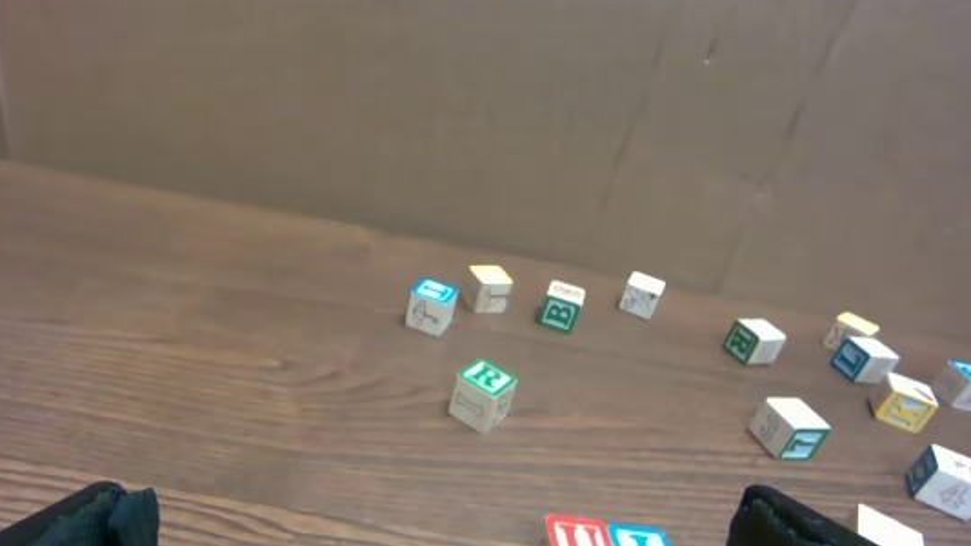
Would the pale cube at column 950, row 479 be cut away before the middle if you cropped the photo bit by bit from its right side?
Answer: Yes
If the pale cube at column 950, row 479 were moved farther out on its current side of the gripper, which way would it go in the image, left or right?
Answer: Right
